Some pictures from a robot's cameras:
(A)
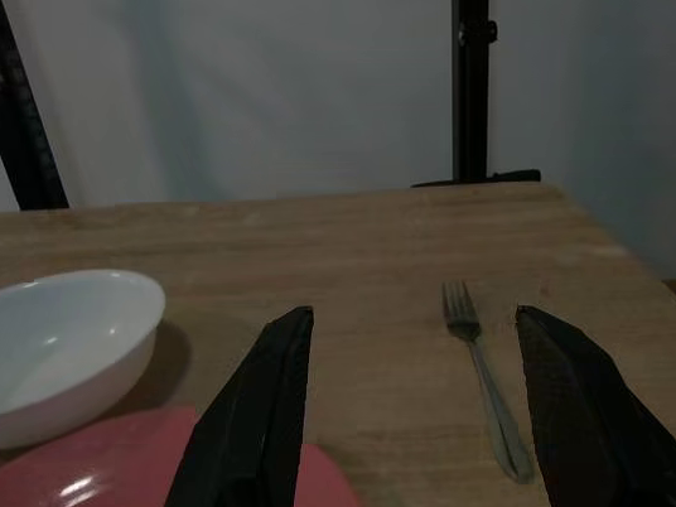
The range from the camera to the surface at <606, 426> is 7.1 centimeters.
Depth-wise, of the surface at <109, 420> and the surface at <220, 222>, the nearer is the surface at <109, 420>.
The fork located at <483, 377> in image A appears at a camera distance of 30.1 centimeters.
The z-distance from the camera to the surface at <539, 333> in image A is 9.6 centimeters.
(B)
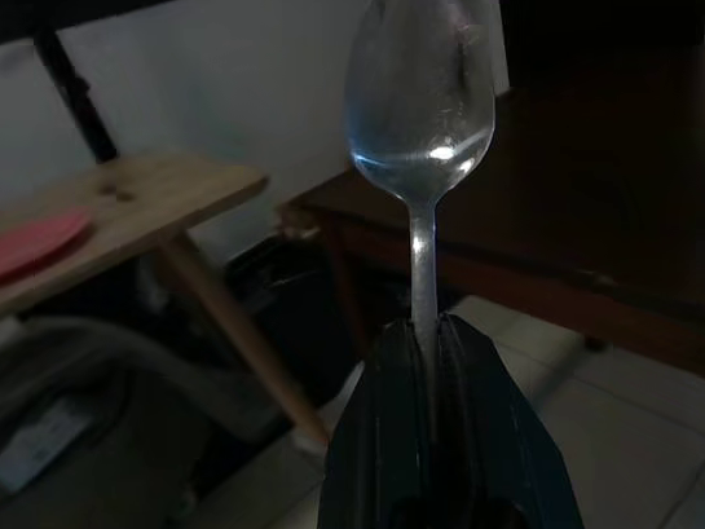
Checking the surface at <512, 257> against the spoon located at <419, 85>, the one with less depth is the spoon located at <419, 85>.
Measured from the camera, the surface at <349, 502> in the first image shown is 21.4 centimeters away.
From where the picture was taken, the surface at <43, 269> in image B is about 61.8 centimeters away.
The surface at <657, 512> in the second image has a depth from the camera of 82.8 centimeters.
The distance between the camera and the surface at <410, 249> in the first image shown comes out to 47.1 centimeters.
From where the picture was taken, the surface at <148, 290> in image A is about 34.8 centimeters away.
